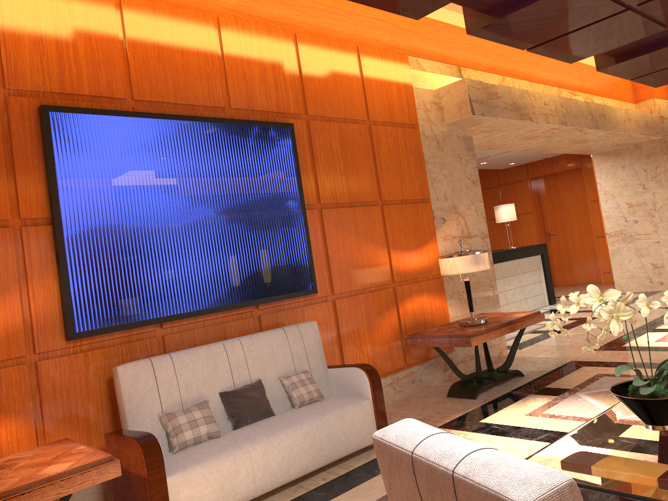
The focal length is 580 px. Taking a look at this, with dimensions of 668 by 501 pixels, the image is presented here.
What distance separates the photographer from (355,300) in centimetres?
518

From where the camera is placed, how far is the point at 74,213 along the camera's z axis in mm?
3592

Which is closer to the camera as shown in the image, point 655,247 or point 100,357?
point 100,357

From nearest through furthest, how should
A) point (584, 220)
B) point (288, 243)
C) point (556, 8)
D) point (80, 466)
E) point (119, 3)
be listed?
1. point (80, 466)
2. point (119, 3)
3. point (288, 243)
4. point (556, 8)
5. point (584, 220)

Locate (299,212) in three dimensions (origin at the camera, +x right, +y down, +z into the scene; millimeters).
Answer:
(-291, -125, 4818)

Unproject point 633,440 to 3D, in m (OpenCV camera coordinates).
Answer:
(1.19, 0.84, 2.29)

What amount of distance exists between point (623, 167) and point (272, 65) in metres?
8.62

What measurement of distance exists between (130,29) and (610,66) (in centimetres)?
585

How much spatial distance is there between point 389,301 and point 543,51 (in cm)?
322

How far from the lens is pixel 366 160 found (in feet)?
18.2

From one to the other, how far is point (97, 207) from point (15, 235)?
1.63ft

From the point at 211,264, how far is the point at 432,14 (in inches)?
168

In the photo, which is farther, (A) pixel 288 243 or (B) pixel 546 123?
(B) pixel 546 123

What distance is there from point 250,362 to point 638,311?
99.9 inches

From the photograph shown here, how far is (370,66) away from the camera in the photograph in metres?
5.79

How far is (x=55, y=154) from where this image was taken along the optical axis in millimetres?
3567

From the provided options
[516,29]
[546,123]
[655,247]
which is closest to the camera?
[516,29]

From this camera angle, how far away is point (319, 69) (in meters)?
5.29

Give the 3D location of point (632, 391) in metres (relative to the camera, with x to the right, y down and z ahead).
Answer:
(1.24, 0.68, 2.40)

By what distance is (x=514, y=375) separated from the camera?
5672 mm

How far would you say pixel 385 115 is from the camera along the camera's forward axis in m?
5.83

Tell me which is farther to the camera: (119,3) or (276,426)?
(119,3)

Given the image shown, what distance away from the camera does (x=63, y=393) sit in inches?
136
